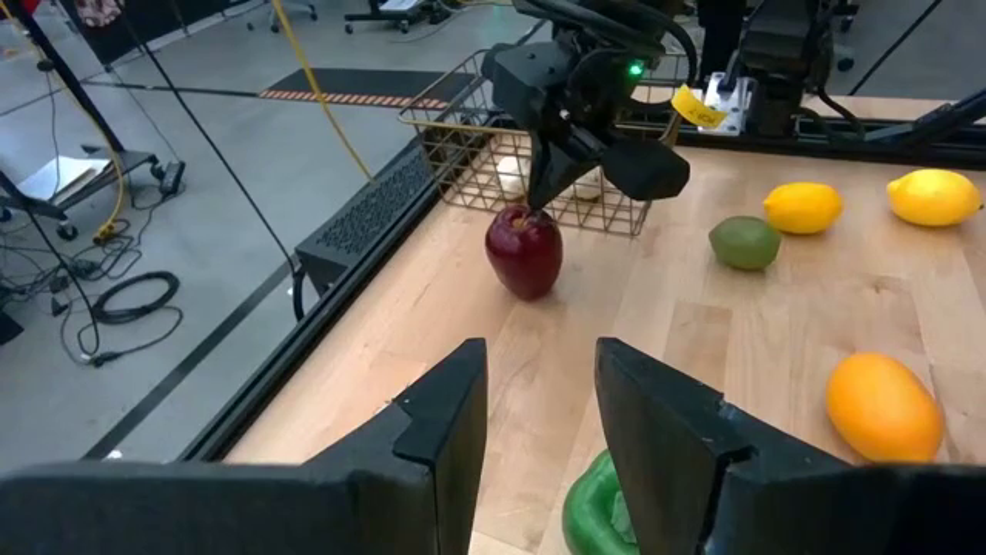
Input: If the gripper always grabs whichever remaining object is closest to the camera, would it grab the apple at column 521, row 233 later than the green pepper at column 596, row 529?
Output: yes
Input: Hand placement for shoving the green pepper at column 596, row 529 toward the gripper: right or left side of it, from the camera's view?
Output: right
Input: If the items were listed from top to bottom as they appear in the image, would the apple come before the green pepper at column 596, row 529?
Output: yes
